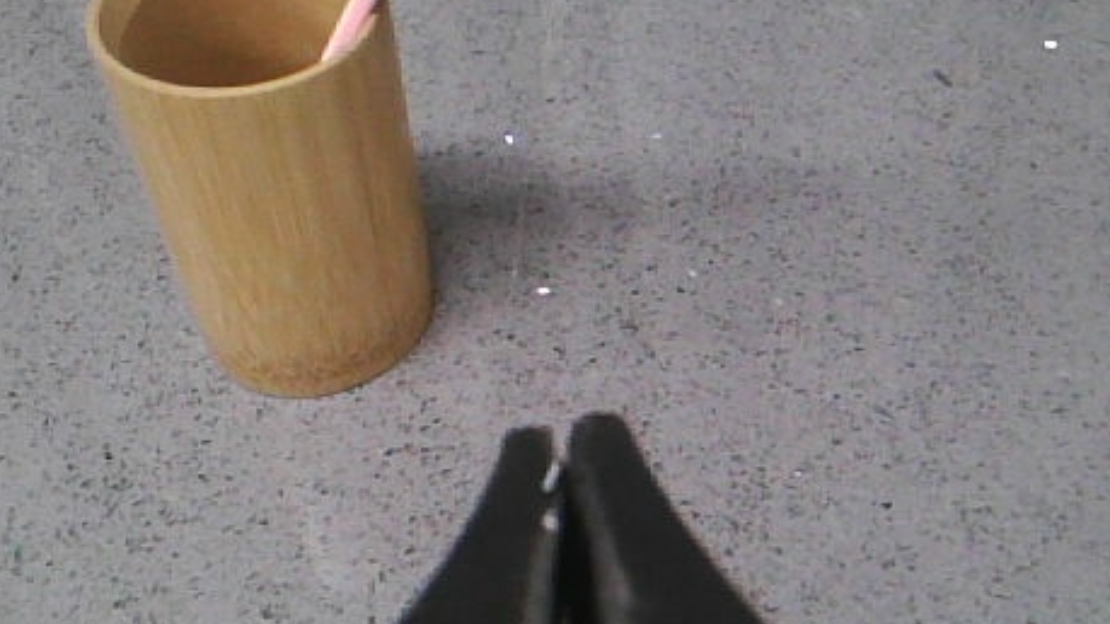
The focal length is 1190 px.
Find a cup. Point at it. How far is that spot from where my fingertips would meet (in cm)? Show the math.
Where the fingertips would meet: pixel (588, 513), depth: about 11.7 cm
Cup: pixel (272, 156), depth: about 30.5 cm
Ahead = object depth - fingertip depth = 30.5 - 11.7 = 18.8 cm
Right of the fingertips: about -7.6 cm
Down from the fingertips: about -4.0 cm
Total distance = sqrt(ahead^2 + right^2 + down^2) = sqrt(18.8^2 + (-7.6)^2 + (-4.0)^2) = 20.7 cm
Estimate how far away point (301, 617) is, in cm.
33.1
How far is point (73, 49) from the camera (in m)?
0.519
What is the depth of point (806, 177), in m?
0.454
